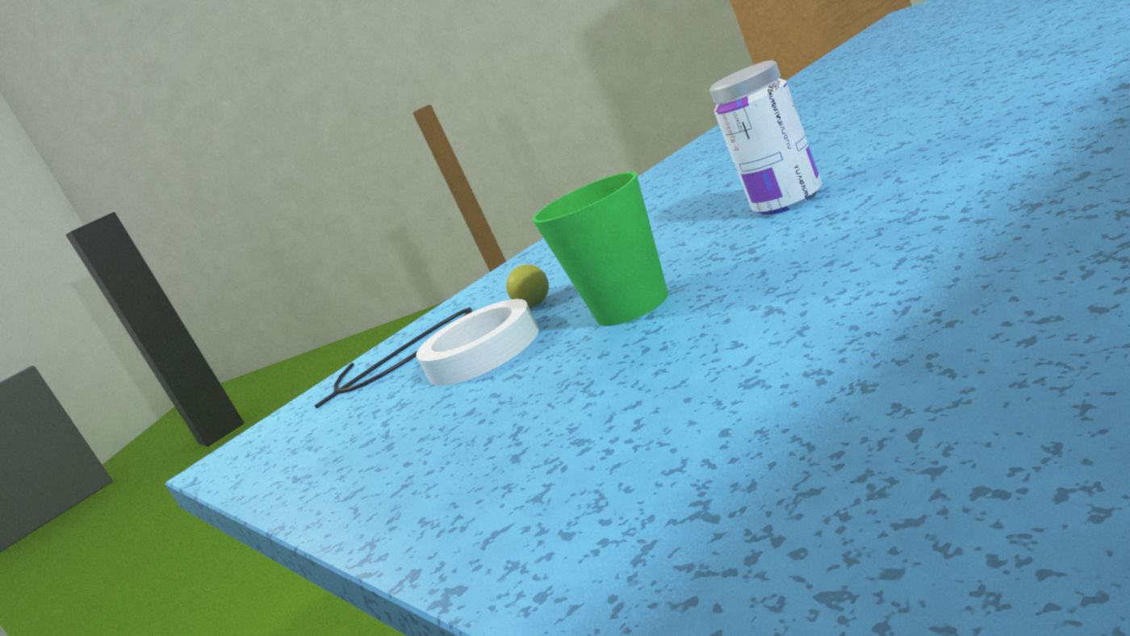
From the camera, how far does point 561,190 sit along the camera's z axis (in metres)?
3.584

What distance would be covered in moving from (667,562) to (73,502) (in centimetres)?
367.5

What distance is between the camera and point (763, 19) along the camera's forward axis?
6.075 ft

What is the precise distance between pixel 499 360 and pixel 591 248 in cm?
12.8

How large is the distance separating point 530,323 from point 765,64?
292 millimetres

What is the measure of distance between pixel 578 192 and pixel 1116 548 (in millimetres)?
493

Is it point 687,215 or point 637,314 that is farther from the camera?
point 687,215

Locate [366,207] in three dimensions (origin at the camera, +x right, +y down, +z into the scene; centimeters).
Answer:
(-85.4, -47.5, 380.7)

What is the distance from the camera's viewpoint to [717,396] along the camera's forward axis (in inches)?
19.58

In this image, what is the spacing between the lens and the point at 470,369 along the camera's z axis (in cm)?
70.7

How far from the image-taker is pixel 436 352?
73.2cm

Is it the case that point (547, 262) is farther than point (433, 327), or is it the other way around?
point (547, 262)

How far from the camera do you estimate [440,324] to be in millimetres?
900

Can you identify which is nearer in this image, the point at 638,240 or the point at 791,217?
the point at 638,240

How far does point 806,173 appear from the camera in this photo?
0.747 m

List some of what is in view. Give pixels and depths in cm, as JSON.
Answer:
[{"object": "jar", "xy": [766, 139], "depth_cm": 73.2}]

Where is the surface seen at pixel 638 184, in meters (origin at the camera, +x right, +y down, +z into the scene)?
(0.055, -0.100, 0.660)

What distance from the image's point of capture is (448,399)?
0.687m
